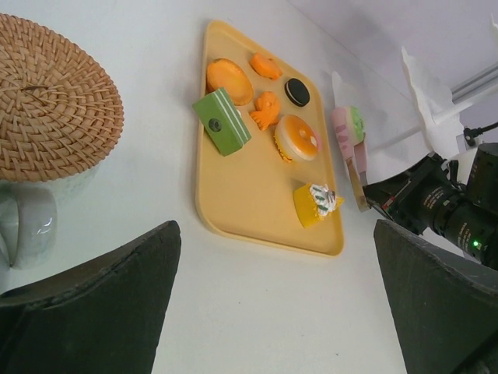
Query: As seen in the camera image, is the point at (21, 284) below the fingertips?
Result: Yes.
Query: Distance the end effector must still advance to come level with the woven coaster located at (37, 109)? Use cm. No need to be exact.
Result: 6 cm ahead.
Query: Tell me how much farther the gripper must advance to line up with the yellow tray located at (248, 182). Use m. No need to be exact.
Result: 0.17 m or so.
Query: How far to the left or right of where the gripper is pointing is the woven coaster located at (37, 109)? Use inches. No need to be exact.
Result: It's 5 in to the left.
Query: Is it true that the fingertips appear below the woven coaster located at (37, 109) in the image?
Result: Yes.
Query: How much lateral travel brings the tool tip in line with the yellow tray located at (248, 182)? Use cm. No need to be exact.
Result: For the yellow tray located at (248, 182): 4 cm to the left.
